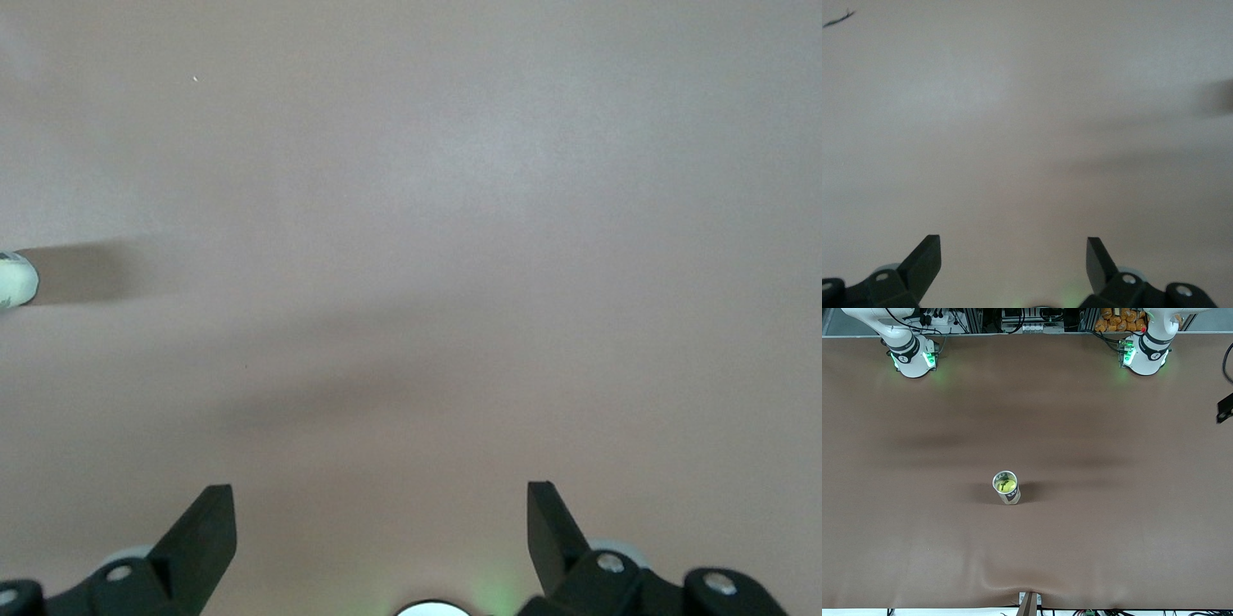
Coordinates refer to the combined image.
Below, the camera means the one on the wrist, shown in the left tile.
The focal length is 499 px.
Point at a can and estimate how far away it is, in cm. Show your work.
Pixel: (12, 279)
Endpoints: (19, 254), (19, 306)
Span in pixels = 306 - 254 = 52 px
True span ≈ 6.7 cm
Depth = focal length · true span / span in pixels = 499 · 6.7 / 52 = 64.3 cm
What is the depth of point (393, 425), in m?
0.67
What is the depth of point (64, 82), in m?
0.61
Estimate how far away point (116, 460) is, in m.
0.70
